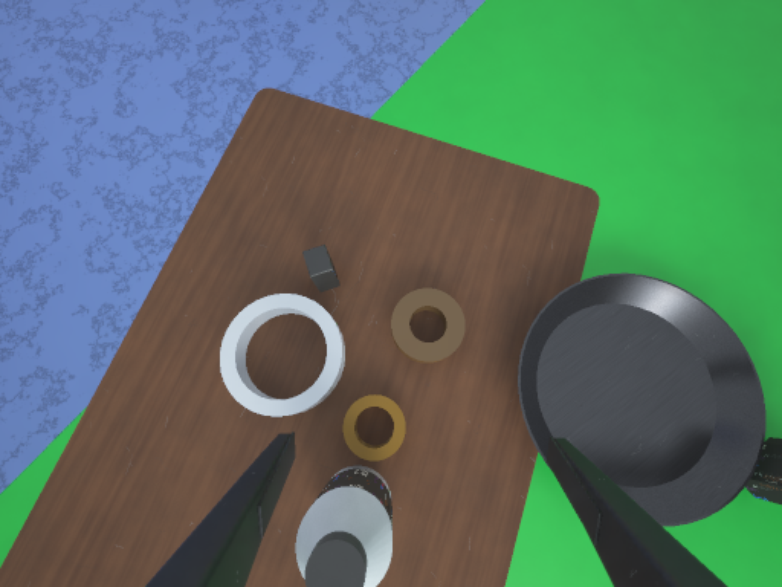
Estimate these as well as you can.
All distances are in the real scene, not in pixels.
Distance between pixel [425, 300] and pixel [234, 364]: 6.6 inches
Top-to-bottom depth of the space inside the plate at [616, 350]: 0.8 inches
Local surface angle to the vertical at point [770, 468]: 0°
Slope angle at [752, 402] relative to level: 46°
